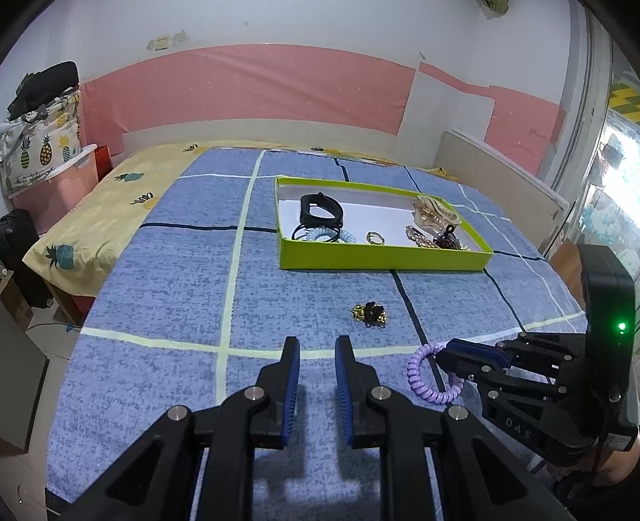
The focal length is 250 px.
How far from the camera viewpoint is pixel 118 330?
149 mm

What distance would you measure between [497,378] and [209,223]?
0.316m

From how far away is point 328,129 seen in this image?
1.347 meters

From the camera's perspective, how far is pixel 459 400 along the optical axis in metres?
0.154

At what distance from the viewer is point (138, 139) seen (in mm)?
1169

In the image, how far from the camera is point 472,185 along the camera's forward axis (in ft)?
3.786

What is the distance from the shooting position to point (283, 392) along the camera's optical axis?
78 mm

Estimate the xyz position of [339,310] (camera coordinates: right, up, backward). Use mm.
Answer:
(16, -42, -210)

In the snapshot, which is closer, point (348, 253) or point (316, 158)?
point (348, 253)

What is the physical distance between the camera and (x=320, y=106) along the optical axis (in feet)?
4.094

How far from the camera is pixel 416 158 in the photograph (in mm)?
1474

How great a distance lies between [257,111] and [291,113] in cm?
19.4

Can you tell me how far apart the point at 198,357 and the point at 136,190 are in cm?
103.1

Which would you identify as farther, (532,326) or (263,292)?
(532,326)

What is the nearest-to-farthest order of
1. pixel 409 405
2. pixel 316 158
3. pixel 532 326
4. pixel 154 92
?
pixel 409 405, pixel 532 326, pixel 316 158, pixel 154 92

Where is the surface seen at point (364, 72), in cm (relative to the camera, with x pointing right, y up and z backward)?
(25.2, 105.7, -112.3)

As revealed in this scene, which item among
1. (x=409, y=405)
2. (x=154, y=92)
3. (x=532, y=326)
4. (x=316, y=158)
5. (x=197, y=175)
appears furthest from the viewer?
(x=154, y=92)

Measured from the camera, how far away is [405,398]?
0.072 metres

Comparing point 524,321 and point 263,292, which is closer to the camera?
point 263,292

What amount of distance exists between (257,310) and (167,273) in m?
0.098

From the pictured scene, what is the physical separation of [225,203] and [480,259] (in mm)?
345

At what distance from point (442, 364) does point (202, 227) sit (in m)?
0.281

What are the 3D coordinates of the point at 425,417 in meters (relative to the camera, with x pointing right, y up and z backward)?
(0.035, -0.051, -0.066)
